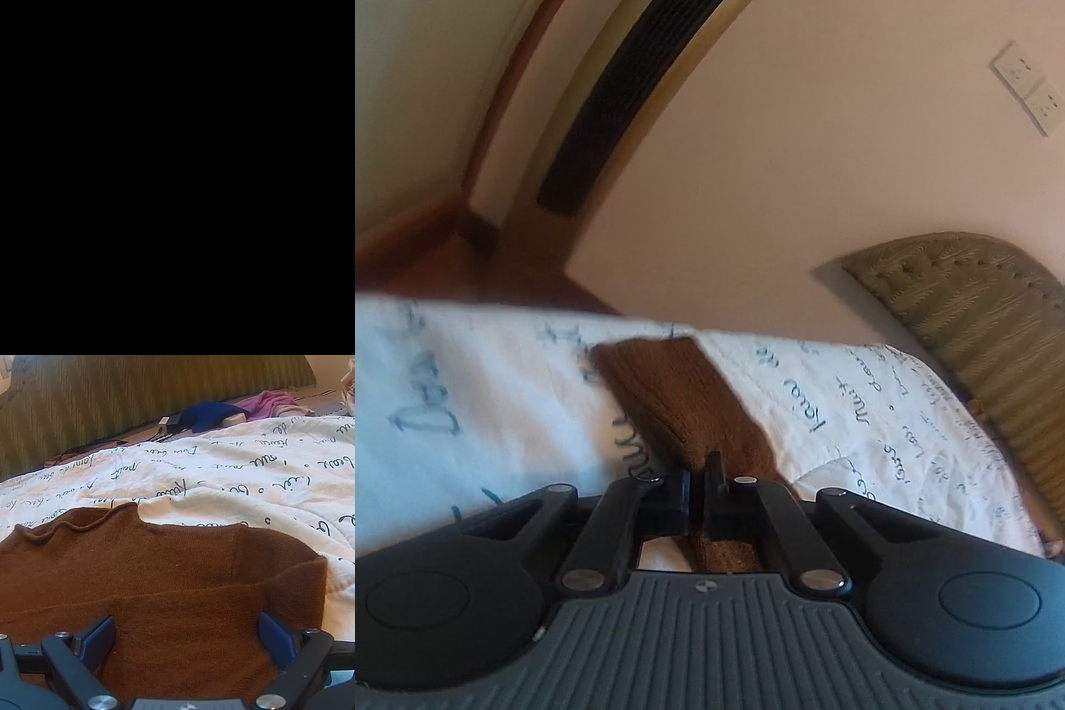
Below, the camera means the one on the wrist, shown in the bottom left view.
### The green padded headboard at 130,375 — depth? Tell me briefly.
Around 1017 mm.

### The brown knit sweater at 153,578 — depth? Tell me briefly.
Around 188 mm.

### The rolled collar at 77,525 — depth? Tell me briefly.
Around 280 mm.

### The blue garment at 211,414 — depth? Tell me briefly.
Around 794 mm.

